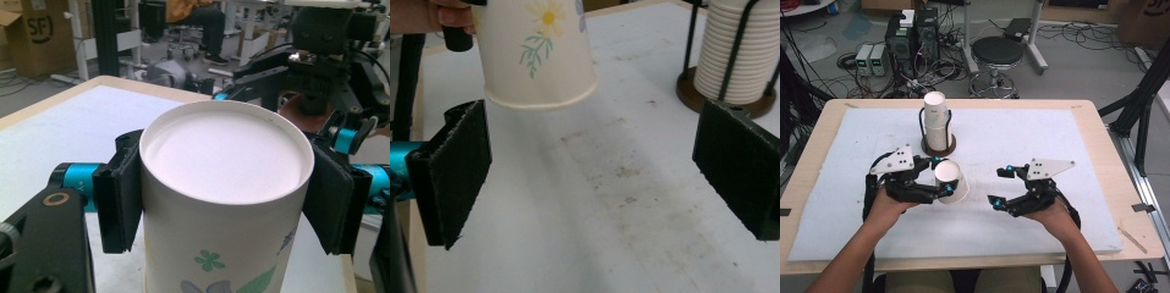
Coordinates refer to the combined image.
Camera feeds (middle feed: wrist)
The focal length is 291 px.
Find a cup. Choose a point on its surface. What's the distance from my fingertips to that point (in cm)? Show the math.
Where the fingertips would meet: at (592, 149), depth ≈ 11.2 cm
Cup: at (536, 39), depth ≈ 14.2 cm
Ahead = object depth - fingertip depth = 14.2 - 11.2 = 3.0 cm
Right of the fingertips ≈ -2.5 cm
Down from the fingertips ≈ -5.3 cm
Total distance = √(ahead² + right² + down²) = √(3.0² + (-2.5)² + (-5.3)²) = 6.6 cm
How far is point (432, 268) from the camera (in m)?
0.208
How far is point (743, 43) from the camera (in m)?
0.267
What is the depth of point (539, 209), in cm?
23.8
